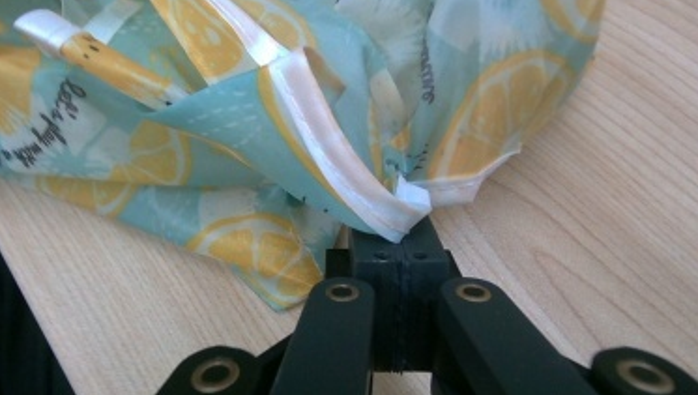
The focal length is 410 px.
**Question:** The white-bound hem at [392, 216] — depth? No need to be exact.
**Answer:** 9 centimeters

**Question:** Compute the depth of the spot at [208, 66] in camera coordinates. No need to be exact.
**Answer:** 9 centimeters

**Question:** Estimate how far from the lens the spot at [42, 178] is. No need to be exact.
**Answer:** 13 centimeters

**Question:** the spot at [545, 173] further from lens than the spot at [405, 137]
**Answer:** yes

**Question:** Estimate depth: the spot at [139, 146]. No need to be exact.
**Answer:** 12 centimeters

**Question:** Checking: how far is the spot at [154, 145] from my camera right now? No need to be exact.
**Answer:** 11 centimeters

**Question:** What depth does the camera see the spot at [83, 182] at? No need to be exact.
**Answer:** 12 centimeters

**Question:** The white-bound hem at [392, 216] is how far from the spot at [208, 66]? No need to be exact.
**Answer:** 5 centimeters

